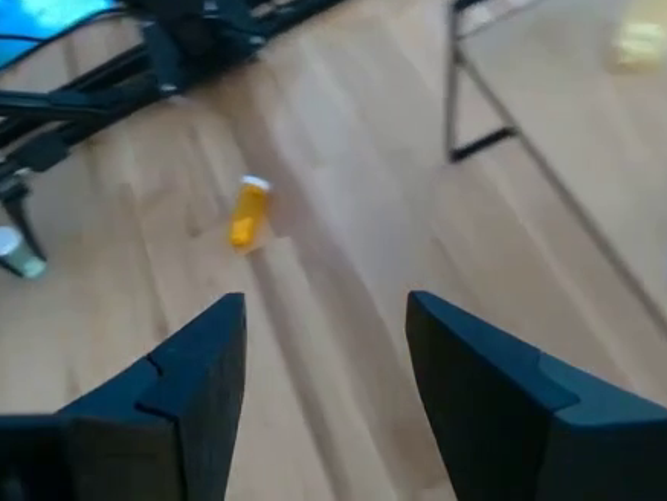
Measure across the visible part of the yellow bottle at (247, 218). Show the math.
Real size ≈ 6.5 cm
Opposite edges: (240, 247), (258, 178)
Apparent size = sqrt((258 - 240)^2 + (247 - 178)^2) = 71 px
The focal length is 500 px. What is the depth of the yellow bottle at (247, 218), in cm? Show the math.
Distance from the camera = focal length * real size / apparent size = 500 * 6.5 / 71 = 45.8 cm
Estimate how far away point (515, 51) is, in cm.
28.9
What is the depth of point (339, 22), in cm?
52.4
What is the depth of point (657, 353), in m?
0.34
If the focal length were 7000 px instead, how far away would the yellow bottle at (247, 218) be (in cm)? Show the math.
Distance from the camera = focal length * real size / apparent size = 7000 * 6.5 / 71 = 640.8 cm
